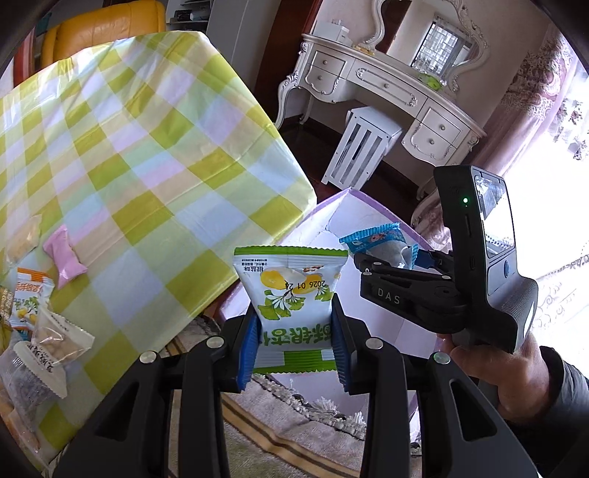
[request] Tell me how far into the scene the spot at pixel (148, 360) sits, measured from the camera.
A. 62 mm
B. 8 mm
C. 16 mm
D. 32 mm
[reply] A
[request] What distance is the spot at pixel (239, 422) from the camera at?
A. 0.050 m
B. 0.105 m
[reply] B
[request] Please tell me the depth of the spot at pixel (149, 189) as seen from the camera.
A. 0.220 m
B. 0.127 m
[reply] A
